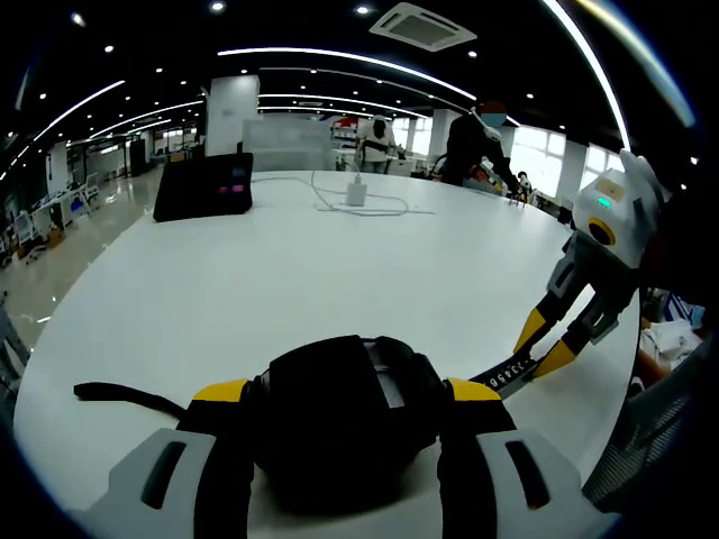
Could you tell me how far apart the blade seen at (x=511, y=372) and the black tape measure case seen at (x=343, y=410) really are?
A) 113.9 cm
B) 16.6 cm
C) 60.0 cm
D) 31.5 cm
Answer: B
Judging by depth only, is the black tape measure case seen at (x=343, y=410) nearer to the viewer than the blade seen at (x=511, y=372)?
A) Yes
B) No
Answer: A
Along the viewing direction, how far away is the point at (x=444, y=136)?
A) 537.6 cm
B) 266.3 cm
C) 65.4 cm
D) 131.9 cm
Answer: A
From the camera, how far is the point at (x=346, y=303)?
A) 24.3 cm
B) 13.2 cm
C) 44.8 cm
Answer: A
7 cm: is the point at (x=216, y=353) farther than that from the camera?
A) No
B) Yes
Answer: B
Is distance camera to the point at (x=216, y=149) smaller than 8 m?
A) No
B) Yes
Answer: B
